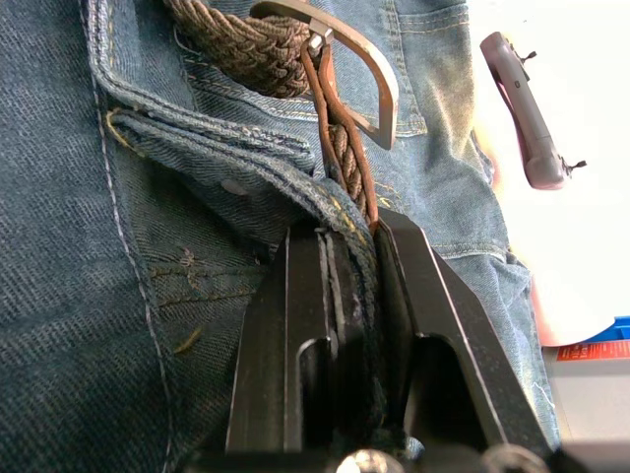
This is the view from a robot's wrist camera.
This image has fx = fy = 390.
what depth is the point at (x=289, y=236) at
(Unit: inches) It's roughly 3.0 inches from the lens.
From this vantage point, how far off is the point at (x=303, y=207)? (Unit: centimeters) That's 7.8 centimeters.
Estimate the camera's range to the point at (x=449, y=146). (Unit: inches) Approximately 10.0 inches.
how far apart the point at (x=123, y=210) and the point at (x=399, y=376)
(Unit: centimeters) approx 6.8 centimeters
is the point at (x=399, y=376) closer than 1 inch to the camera no
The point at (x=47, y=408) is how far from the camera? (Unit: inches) I'd estimate 2.7 inches.
